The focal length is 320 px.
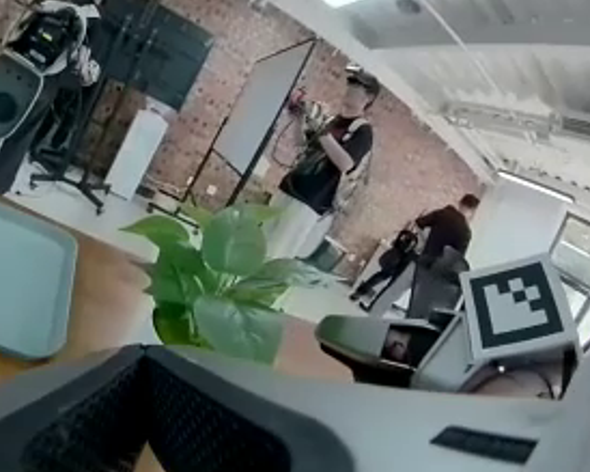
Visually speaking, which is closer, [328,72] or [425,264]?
[425,264]

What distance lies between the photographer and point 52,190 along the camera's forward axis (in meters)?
1.898

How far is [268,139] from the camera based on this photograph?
1.775 m

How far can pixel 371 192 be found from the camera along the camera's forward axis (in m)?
4.703

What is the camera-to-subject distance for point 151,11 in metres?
1.856

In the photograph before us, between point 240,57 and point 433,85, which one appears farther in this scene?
point 433,85

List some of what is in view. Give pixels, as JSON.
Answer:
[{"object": "plant", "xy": [218, 281]}]

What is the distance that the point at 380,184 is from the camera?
472.4cm

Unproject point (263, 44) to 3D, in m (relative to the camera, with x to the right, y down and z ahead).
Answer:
(-0.200, -2.010, 3.167)

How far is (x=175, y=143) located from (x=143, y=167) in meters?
0.593

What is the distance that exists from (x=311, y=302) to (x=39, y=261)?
3.228 meters

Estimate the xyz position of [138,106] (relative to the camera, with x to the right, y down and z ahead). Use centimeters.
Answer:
(-140.5, -122.8, 266.2)

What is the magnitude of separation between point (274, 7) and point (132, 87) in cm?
198.1

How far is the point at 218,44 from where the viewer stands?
9.590 ft

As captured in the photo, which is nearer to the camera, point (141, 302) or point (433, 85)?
point (141, 302)

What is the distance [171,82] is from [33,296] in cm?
239.1

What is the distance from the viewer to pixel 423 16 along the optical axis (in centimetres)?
297.8

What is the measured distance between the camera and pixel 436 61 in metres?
3.722
